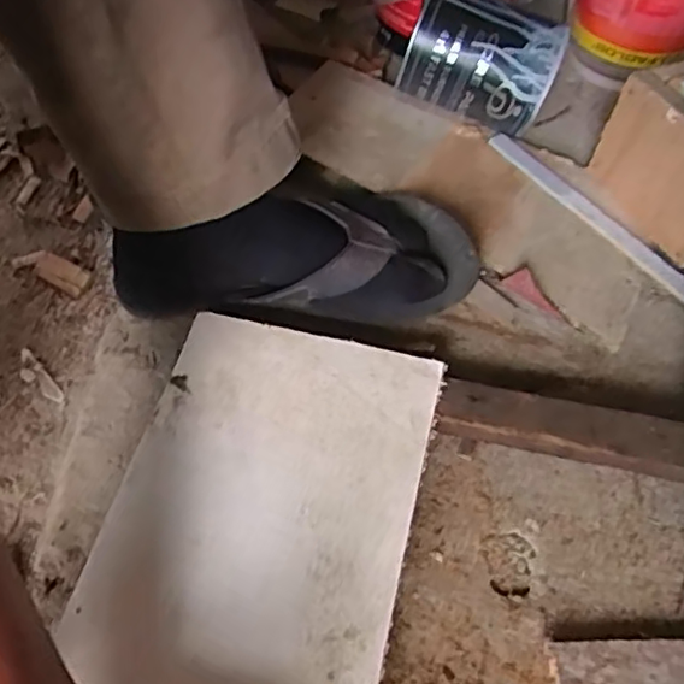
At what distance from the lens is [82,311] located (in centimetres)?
58.0

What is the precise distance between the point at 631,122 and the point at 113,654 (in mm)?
523

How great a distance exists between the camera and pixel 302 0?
0.785 meters

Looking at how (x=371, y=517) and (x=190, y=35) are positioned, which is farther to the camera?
(x=371, y=517)

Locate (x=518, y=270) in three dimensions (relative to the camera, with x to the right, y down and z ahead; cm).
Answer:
(13.7, -5.6, 54.1)

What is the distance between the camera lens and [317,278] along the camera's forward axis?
48.7cm

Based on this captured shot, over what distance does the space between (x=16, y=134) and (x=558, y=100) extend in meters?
0.547

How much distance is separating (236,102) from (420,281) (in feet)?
0.615

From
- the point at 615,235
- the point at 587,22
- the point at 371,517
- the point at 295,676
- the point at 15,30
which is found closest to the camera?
the point at 15,30

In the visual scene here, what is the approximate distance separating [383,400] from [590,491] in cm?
14.9

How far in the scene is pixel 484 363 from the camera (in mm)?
524

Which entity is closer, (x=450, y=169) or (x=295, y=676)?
(x=295, y=676)

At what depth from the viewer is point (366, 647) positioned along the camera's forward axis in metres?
0.391

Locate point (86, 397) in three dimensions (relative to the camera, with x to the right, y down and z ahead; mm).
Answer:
(-184, 39, 520)

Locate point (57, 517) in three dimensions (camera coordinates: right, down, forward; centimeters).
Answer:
(-17.8, 10.8, 45.9)

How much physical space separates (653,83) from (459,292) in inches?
9.31

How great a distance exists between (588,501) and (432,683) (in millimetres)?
150

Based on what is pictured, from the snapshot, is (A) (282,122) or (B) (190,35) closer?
(B) (190,35)

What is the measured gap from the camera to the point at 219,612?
40.0 centimetres

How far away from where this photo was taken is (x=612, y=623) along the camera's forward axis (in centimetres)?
42.5

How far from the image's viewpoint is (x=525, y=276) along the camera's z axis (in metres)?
0.538

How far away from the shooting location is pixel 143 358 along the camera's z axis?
1.706ft

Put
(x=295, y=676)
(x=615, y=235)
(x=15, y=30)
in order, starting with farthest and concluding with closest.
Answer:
1. (x=615, y=235)
2. (x=295, y=676)
3. (x=15, y=30)
